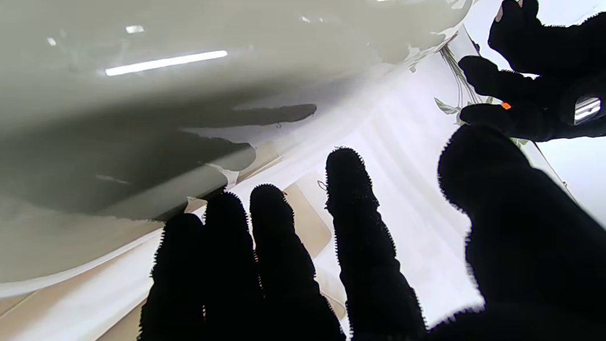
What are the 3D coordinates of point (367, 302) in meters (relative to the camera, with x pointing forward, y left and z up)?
(0.096, -0.020, -0.041)

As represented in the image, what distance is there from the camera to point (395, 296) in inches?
3.77

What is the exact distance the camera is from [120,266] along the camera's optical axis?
1.200ft

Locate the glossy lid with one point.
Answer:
[130,87]

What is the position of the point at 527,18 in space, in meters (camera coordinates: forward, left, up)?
(0.220, -0.156, 0.105)

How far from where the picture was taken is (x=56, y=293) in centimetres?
32.9

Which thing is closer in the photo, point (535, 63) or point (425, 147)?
point (535, 63)

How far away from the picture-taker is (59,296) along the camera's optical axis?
328 millimetres

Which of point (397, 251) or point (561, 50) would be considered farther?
point (397, 251)

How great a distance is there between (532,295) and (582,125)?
0.626ft

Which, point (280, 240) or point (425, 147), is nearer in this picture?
point (280, 240)

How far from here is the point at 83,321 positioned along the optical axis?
1.090 feet

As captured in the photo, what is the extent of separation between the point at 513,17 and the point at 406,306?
22.6cm

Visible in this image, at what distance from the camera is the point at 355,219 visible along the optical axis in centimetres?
11.2

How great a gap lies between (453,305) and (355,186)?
61.5 centimetres

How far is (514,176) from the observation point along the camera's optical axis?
0.068m

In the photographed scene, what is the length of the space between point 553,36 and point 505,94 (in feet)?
0.155

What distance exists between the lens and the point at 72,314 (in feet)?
1.077
